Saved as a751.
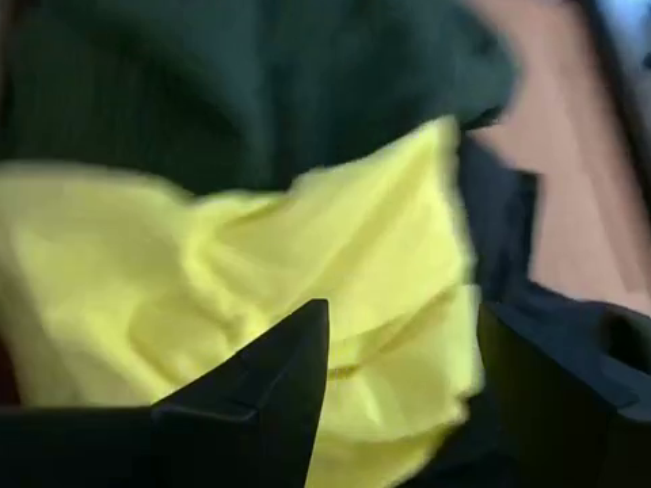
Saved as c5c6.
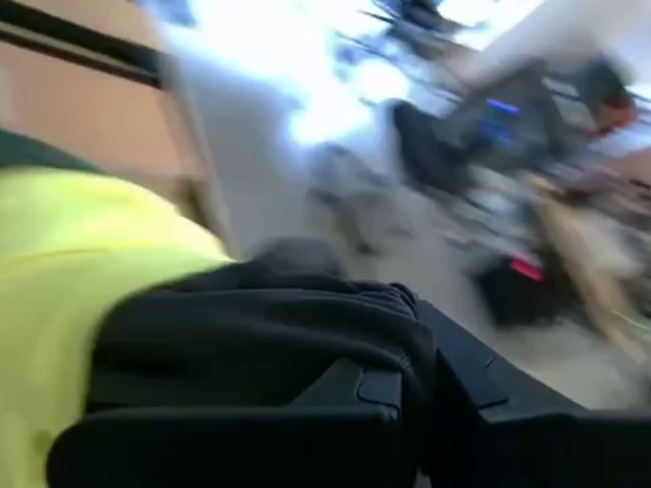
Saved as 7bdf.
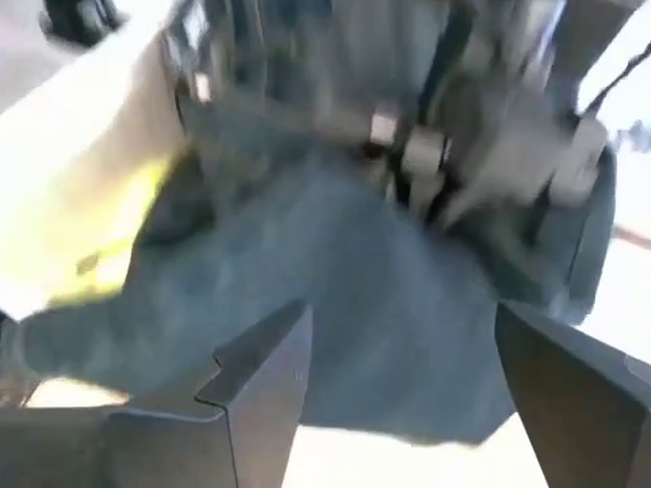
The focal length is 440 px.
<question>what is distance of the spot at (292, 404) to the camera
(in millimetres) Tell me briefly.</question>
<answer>Maybe 86 millimetres.</answer>
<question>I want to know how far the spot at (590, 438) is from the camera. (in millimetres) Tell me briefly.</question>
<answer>Roughly 65 millimetres from the viewpoint.</answer>
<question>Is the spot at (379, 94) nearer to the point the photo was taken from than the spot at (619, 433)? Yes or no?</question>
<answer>no</answer>
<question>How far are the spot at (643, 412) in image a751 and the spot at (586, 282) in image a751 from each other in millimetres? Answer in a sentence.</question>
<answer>That's roughly 347 millimetres.</answer>
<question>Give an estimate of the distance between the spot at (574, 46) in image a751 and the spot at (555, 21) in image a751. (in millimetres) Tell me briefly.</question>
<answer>34 millimetres</answer>
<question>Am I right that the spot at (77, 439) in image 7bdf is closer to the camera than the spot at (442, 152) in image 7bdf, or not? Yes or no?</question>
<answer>yes</answer>
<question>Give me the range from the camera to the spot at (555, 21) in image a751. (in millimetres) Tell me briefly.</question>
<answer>Looks like 434 millimetres.</answer>
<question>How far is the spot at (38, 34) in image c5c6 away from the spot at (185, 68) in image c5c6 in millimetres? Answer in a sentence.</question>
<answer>The distance is about 1707 millimetres.</answer>
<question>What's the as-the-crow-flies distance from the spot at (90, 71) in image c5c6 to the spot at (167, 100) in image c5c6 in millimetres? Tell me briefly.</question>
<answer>roughly 108 millimetres</answer>
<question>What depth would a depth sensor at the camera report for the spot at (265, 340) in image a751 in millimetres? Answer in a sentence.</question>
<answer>That's 79 millimetres.</answer>
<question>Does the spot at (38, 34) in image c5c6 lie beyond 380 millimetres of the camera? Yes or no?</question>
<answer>yes</answer>
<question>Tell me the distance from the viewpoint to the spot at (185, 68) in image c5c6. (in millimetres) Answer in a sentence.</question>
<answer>I'd estimate 2173 millimetres.</answer>
